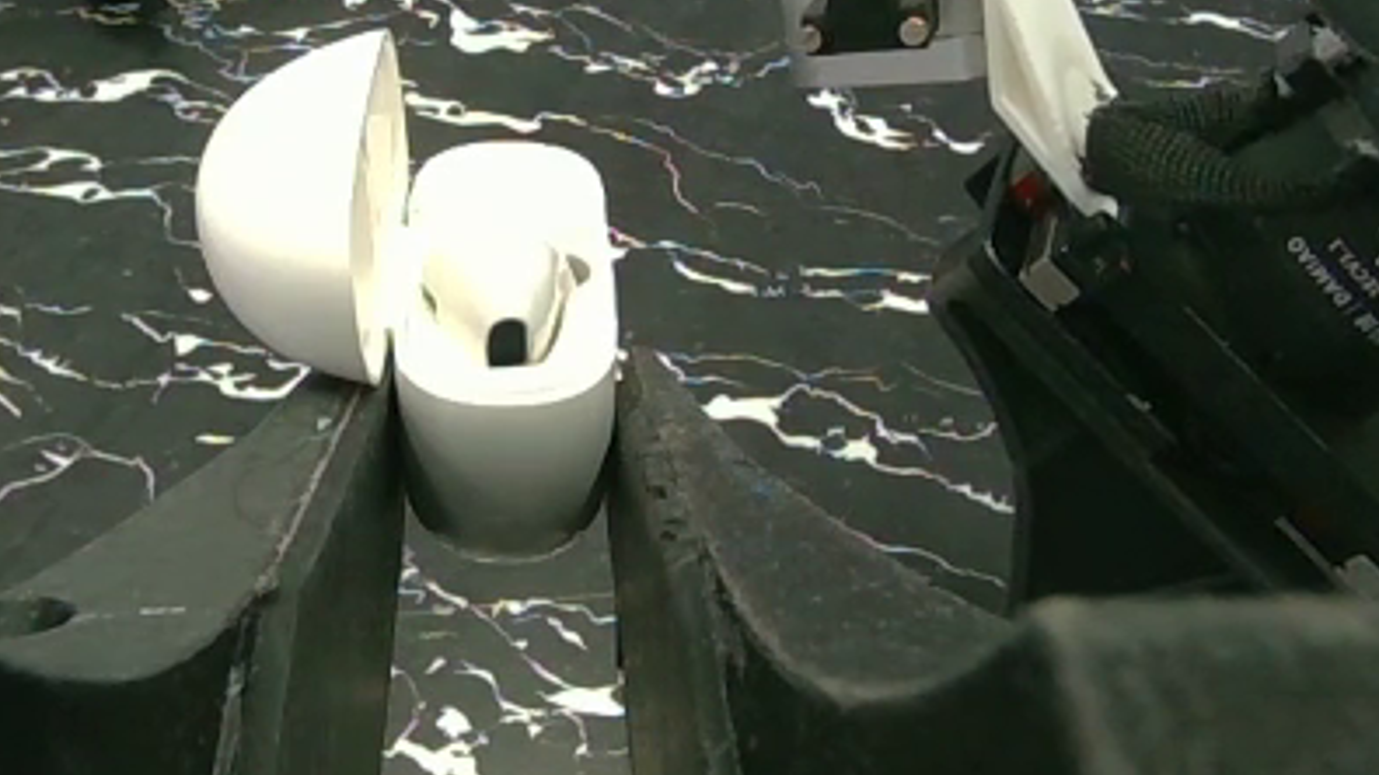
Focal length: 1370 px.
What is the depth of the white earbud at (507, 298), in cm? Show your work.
Real span ≈ 1.4 cm
Edge pixels: (423, 266), (560, 319)
Span in the image = √((560 − 423)² + (319 − 266)²) = 147 px
Depth = focal length × real span / span in the image = 1370 × 1.4 / 147 = 13.0 cm
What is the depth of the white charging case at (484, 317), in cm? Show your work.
Real span ≈ 4.7 cm
Edge pixels: (262, 77), (606, 448)
Span in the image = √((606 − 262)² + (448 − 77)²) = 506 px
Depth = focal length × real span / span in the image = 1370 × 4.7 / 506 = 12.7 cm
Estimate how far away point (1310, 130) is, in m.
0.237
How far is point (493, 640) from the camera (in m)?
0.329
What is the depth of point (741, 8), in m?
0.561
